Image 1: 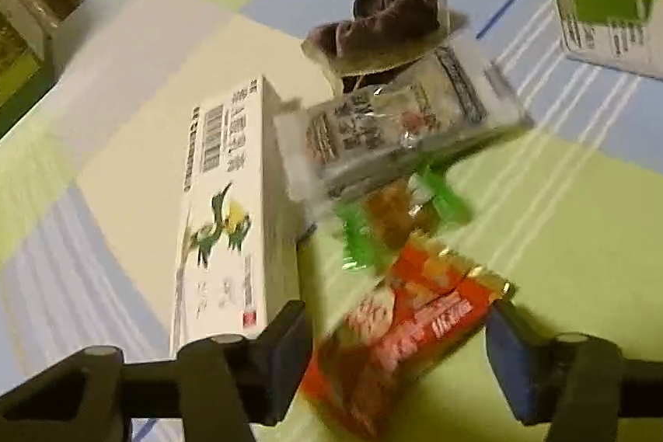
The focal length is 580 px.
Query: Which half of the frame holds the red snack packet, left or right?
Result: right
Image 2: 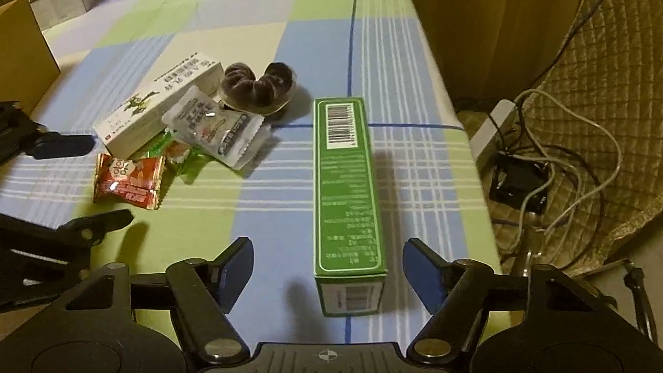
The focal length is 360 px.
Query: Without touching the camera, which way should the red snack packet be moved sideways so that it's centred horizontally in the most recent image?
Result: right
